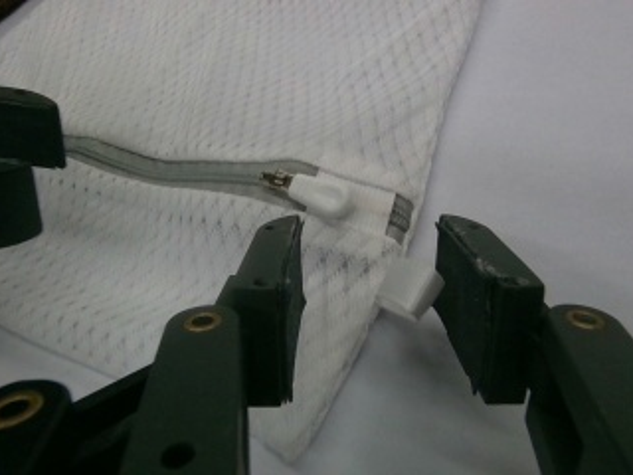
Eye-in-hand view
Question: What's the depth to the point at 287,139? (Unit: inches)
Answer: 6.4 inches.

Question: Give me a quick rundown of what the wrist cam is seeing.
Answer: A white mesh bag with a zipper is lying on a plain, pale surface. Dark gripper jaws reach in from the bottom, open around the bag's edge near a small white tab. Part of another dark gripper-like piece shows at the left edge.

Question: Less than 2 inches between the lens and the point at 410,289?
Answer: No.

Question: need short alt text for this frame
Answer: Open gripper jaws at a zipped mesh bag

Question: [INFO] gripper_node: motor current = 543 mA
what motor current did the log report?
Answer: 543 mA

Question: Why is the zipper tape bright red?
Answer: It isn't red, it's grey.

